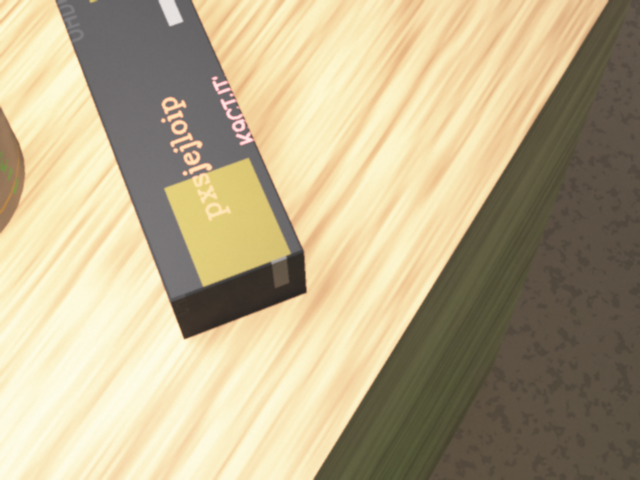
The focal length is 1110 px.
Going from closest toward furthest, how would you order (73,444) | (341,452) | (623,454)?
(73,444), (341,452), (623,454)

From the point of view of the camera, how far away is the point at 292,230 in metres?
0.403

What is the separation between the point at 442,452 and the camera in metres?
1.052

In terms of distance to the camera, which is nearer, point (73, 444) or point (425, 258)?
point (73, 444)

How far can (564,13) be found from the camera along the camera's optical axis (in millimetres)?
492

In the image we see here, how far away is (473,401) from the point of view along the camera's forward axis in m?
1.100

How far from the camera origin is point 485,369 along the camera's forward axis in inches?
40.12

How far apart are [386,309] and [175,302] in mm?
86

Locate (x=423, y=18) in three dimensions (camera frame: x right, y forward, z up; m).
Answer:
(0.046, 0.492, 0.098)

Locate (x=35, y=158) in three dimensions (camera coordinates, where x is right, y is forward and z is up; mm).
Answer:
(-119, 464, 34)

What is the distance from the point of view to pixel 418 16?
49.3 centimetres

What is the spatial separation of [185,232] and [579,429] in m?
0.773

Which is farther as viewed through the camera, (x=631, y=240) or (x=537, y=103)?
(x=631, y=240)

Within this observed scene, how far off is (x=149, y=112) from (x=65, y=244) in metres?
0.066

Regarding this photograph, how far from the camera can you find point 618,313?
114.2 centimetres

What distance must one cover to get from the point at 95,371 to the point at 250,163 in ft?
0.324

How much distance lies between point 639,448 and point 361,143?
2.375ft

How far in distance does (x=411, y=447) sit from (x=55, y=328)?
0.342 meters

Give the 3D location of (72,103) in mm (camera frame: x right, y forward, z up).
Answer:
(-106, 475, 58)

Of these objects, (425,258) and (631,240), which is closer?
(425,258)

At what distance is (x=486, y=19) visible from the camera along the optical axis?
1.612 feet

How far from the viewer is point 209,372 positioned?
42.2 cm

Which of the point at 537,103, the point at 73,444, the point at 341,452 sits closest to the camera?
the point at 73,444
